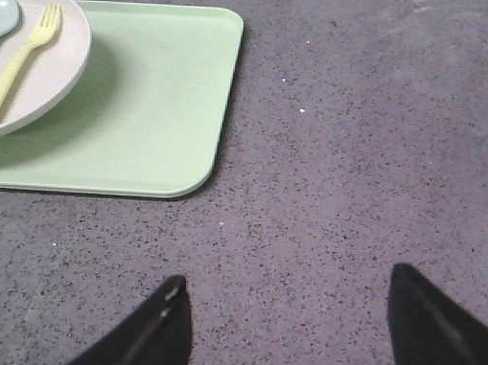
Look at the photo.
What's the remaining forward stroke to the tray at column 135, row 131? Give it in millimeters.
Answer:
311
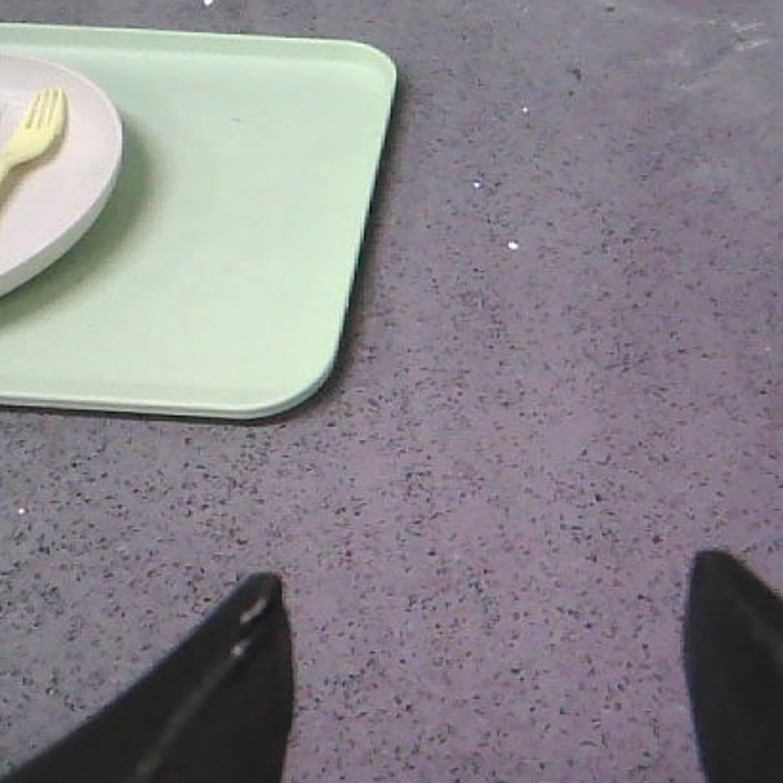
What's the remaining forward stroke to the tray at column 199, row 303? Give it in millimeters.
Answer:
303
